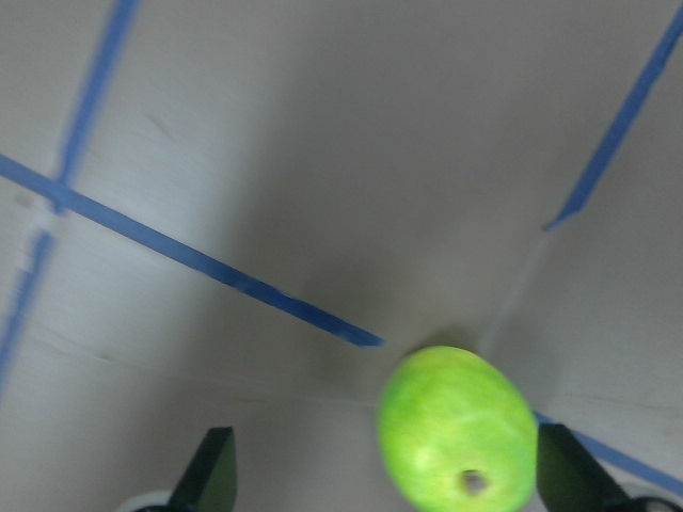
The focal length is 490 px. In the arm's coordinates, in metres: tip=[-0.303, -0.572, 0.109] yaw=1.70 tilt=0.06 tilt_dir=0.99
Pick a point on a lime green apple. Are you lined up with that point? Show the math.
Lime green apple: at (456, 429)
Spot straight below the gripper: (359, 329)
Offset right in the picture ≈ 0.039 m
Offset up in the picture ≈ -0.031 m
Picture right, in the arm's axes = (cos(yaw), sin(yaw)) = (cos(1.70), sin(1.70)) = (-0.129, 0.992)
Picture up, in the arm's axes = (-sin(yaw), cos(yaw)) = (-0.992, -0.129)
Move = offset right * picture right + offset up * picture up = 0.039 * (-0.129, 0.992) + (-0.031) * (-0.992, -0.129) = (0.026, 0.043) m
Target = tip + move = (-0.303, -0.572) + (0.026, 0.043) = (-0.277, -0.529) m
Length of the move = sqrt(0.026^2 + 0.043^2) = 0.050 m
Lined up (within 0.02 m)? 0.050 >= 0.02, so no
